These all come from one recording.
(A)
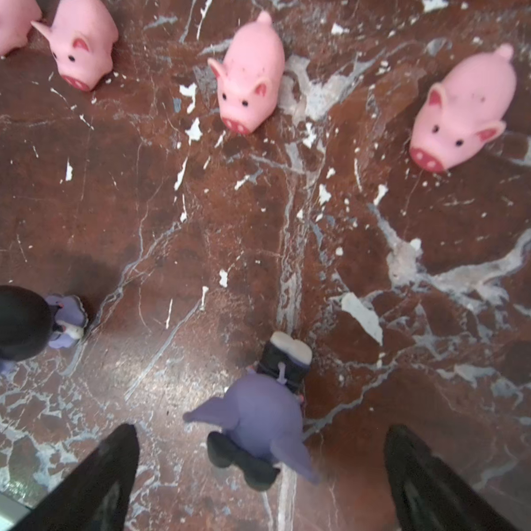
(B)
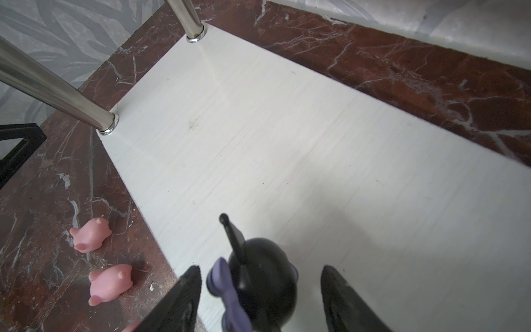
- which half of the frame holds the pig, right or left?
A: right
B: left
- B
